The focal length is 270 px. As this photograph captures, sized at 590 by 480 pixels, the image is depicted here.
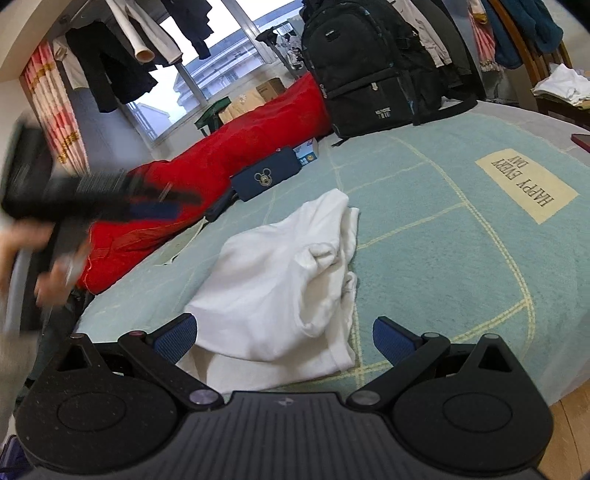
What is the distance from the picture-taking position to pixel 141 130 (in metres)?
2.48

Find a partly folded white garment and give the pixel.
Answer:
(284, 281)

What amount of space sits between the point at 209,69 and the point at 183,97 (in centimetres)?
39.5

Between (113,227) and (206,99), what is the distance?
6.275 feet

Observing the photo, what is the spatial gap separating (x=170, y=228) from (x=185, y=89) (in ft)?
7.15

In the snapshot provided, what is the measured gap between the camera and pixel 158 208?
0.20m

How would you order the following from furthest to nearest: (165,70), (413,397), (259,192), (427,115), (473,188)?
(165,70) → (259,192) → (427,115) → (473,188) → (413,397)

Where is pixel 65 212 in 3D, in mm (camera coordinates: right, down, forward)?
(-164, -31, 154)

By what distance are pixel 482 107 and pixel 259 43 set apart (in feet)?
7.92

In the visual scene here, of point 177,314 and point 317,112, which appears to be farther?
point 317,112

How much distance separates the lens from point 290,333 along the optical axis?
0.21m

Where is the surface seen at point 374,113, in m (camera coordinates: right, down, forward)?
(0.225, -0.360, 0.618)

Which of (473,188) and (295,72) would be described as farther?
(295,72)

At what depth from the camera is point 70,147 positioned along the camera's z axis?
1.41m

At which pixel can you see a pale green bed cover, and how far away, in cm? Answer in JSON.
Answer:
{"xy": [461, 259], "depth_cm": 21.5}

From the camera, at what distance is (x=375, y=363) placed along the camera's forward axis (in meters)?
0.20

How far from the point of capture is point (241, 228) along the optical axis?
0.57 m

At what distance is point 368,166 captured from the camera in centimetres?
47.5

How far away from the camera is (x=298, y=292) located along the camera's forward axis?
0.735 feet
